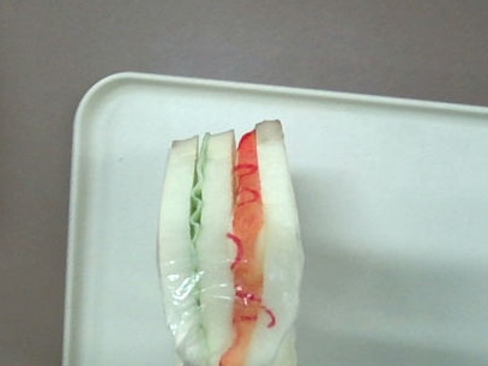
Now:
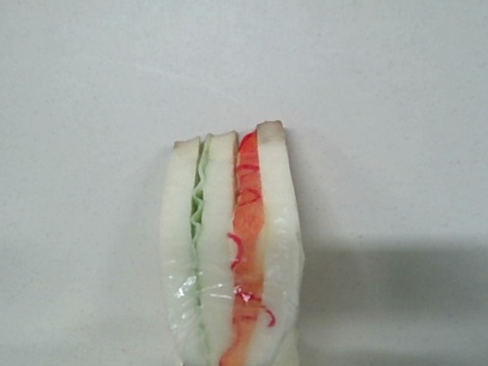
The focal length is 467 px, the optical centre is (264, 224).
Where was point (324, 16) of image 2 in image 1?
[436, 182]
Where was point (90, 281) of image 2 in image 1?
hidden
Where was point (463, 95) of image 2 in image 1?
out of view
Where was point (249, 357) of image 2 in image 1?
moved
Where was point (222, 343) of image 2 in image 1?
moved
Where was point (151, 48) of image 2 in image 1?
[308, 183]
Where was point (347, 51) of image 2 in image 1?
[448, 208]
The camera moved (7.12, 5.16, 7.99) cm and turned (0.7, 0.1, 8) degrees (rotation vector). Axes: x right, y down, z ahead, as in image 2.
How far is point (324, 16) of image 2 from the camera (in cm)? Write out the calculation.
Match in image 1: (436, 182)
Lens distortion: small
Corrected for the turn = (436, 182) rotated by (-0.7, -0.1, -8) degrees = (428, 164)
Disparity in y = 164 - 16 = 148 px
Pixels from centre = 164 - 224 = -60 px
Depth = (focal length * move down - pixels from centre * move ahead) / disparity = (467 * 5.16 - (-60) * 7.99) / 148 = (2409.72 - (-479.4)) / 148 = 2889.12 / 148 = 19.5 cm
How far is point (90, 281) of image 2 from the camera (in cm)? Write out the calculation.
Match in image 1: hidden, so can't triangulate
Depth by eye: about 21.9 cm
